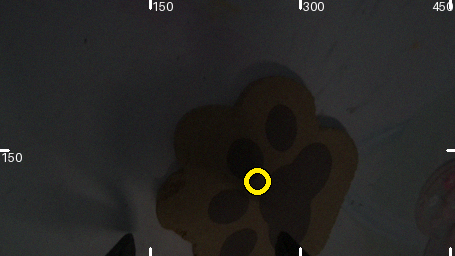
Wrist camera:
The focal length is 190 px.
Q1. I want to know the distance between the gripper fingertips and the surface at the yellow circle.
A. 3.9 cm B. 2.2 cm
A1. A

